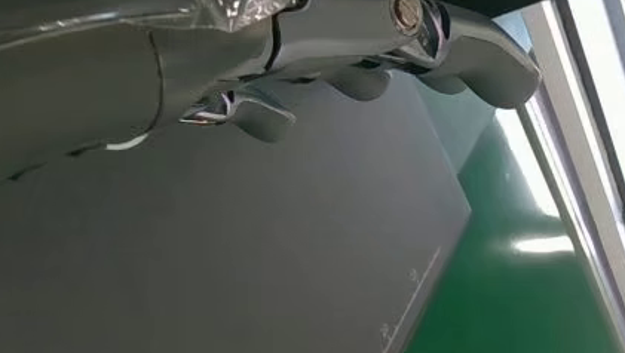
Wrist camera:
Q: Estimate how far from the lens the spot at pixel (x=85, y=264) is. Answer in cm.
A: It's about 21.6 cm away.
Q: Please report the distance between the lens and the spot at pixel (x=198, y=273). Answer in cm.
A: 25.7 cm.
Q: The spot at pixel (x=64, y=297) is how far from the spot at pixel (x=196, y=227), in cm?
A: That's roughly 6.6 cm.
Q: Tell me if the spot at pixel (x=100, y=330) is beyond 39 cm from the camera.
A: no
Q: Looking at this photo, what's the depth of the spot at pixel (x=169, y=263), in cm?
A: I'd estimate 24.6 cm.
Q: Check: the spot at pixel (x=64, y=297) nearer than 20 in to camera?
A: yes
